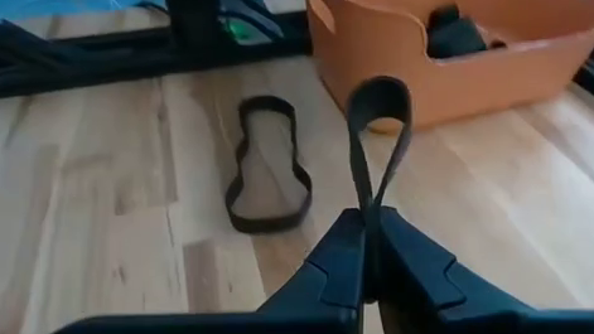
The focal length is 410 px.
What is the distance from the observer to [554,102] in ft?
1.247

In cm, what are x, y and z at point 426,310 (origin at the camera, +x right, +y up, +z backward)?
(2.0, -2.2, -6.1)

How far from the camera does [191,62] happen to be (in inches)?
16.90

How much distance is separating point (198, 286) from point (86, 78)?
0.267 m

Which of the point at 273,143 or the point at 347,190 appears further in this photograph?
the point at 273,143

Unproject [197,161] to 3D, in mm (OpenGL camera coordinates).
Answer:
(-78, 4, -335)

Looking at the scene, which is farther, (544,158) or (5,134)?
(5,134)

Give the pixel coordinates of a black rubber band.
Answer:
(373, 136)

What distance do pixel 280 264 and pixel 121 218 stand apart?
0.118 m

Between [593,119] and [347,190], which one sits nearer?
[347,190]

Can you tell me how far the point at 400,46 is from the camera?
0.907 ft

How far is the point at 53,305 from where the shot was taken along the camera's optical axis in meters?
0.250

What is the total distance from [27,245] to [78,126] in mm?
126

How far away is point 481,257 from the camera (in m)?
0.259

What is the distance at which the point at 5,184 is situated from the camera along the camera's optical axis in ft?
1.063

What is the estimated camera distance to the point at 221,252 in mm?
271

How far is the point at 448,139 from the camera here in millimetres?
345

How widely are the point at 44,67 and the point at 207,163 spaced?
195mm
